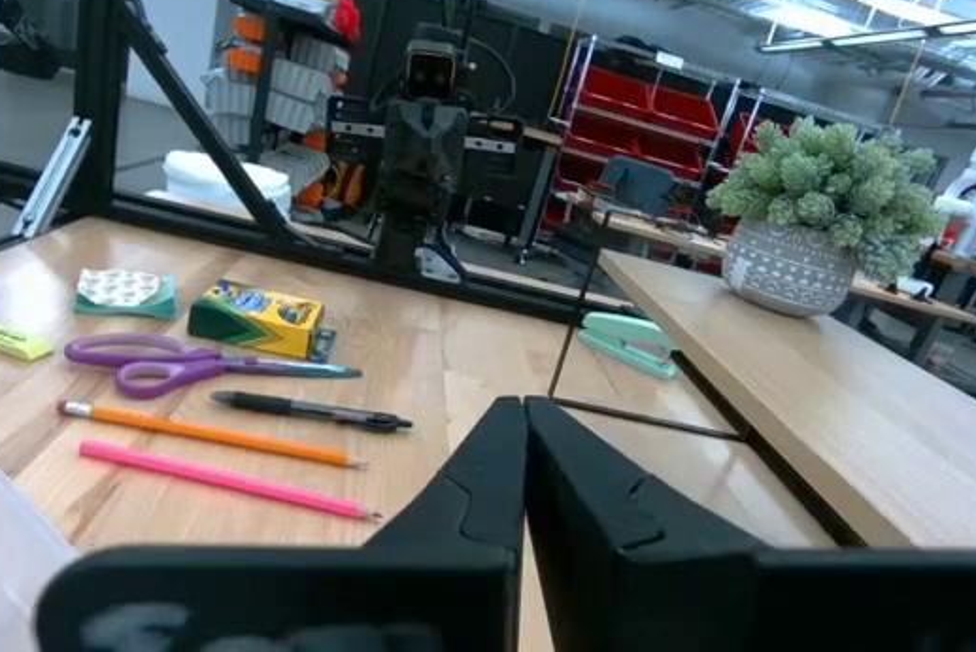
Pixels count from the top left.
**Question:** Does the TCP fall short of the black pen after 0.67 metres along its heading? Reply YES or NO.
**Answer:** NO

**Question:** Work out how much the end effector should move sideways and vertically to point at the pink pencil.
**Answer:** 0.214 metres left and 0.133 metres down in the gripper's frame.

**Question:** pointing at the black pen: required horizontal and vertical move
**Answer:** Just 0.069 metres left and 0.170 metres down.

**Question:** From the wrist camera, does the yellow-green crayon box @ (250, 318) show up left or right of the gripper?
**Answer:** That's left.

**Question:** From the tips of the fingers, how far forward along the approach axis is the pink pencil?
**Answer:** 0.191 metres.

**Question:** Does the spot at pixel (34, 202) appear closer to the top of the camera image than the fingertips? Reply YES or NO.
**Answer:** YES.

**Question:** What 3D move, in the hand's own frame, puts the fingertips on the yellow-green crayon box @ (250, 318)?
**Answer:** Using the gripper's own axes, the move from the fingertips to the yellow-green crayon box @ (250, 318) is 0.181 metres left, 0.121 metres down and 0.365 metres forward.

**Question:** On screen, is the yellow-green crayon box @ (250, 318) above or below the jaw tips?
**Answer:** The yellow-green crayon box @ (250, 318) appears above the jaw tips in the photo.

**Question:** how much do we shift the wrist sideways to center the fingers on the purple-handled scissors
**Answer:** Close to 0.211 metres left.

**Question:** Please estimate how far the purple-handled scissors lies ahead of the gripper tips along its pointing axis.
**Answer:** Close to 0.300 metres.

